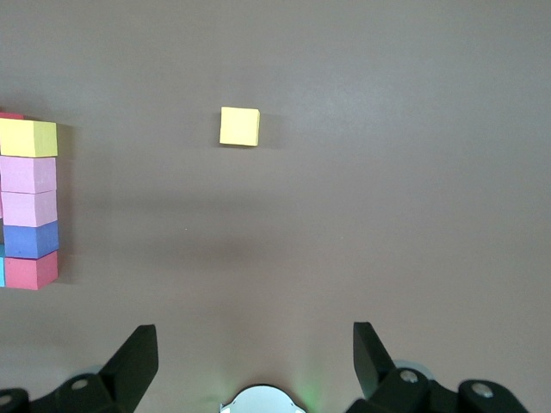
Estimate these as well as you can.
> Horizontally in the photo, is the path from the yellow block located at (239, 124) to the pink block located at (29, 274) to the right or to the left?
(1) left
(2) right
(1) left
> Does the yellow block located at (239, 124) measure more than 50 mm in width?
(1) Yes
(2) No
(1) Yes
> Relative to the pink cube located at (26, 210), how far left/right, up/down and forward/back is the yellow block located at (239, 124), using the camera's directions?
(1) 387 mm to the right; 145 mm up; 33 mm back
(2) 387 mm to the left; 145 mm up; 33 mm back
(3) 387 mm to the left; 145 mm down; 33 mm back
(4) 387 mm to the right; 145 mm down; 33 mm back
(1) 387 mm to the right; 145 mm up; 33 mm back
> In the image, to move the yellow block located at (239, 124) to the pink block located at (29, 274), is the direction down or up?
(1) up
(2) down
(2) down
